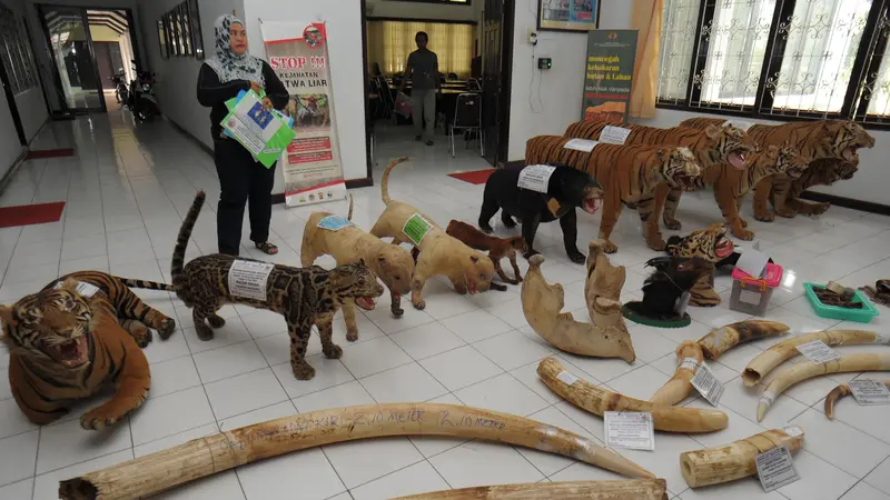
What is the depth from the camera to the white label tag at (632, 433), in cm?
201.6
